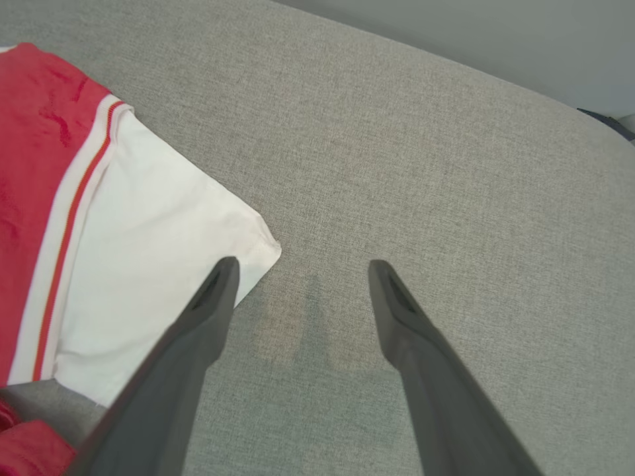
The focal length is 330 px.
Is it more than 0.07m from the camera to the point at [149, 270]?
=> yes
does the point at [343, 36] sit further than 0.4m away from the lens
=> no
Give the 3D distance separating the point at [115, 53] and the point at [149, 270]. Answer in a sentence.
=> The real-world distance between the point at [115, 53] and the point at [149, 270] is approximately 0.141m.
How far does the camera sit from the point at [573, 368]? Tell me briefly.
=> The depth at the point at [573, 368] is 0.231m.
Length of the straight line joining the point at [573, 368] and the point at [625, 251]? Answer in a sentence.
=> The point at [625, 251] lies at a distance from the point at [573, 368] of about 0.102m.
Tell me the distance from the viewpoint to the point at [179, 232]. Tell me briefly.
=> The depth of the point at [179, 232] is 0.180m.
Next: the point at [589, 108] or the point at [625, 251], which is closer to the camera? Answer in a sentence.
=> Of the point at [625, 251] and the point at [589, 108], the one nearer the lens is the point at [625, 251].
